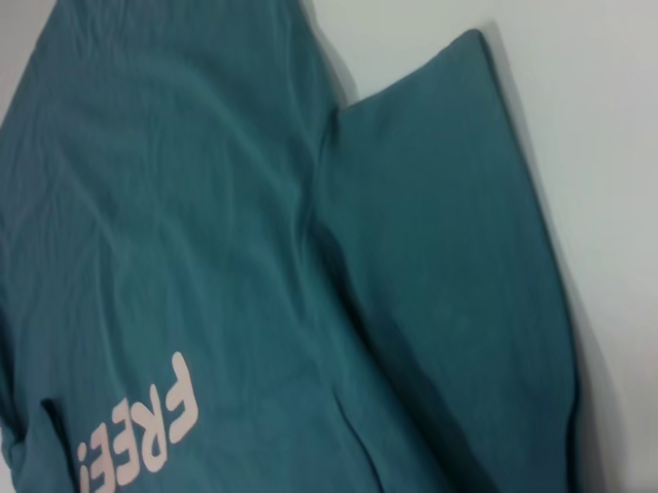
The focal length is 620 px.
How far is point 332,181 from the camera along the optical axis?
0.290 metres

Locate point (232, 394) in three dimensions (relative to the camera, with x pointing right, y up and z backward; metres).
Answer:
(-0.054, -0.077, -0.330)

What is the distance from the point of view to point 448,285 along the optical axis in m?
0.235

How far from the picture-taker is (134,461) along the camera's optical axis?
1.325 ft

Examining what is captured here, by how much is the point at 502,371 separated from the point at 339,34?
0.602ft

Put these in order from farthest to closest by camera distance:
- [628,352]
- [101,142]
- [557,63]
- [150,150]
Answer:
1. [101,142]
2. [150,150]
3. [557,63]
4. [628,352]

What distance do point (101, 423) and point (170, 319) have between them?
117mm

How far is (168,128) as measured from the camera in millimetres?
429

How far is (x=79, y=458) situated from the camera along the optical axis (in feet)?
1.542

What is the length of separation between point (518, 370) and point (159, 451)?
25.3 centimetres

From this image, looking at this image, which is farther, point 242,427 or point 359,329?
point 242,427

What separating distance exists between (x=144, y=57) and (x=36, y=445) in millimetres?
328

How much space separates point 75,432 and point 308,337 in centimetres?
28.8

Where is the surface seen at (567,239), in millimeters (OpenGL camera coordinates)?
(76, 3, -205)

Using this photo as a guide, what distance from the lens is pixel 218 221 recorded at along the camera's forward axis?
14.32 inches

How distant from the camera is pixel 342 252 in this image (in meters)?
0.277

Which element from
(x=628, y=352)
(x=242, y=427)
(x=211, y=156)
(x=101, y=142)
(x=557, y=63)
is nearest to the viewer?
(x=628, y=352)

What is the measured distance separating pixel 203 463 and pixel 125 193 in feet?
0.714

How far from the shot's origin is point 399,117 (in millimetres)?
265

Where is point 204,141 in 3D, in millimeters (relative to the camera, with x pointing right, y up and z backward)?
(-82, 67, -389)

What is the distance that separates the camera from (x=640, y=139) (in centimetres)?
19.1

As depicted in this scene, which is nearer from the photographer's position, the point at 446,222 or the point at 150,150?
the point at 446,222

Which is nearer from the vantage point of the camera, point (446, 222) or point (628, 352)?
point (628, 352)
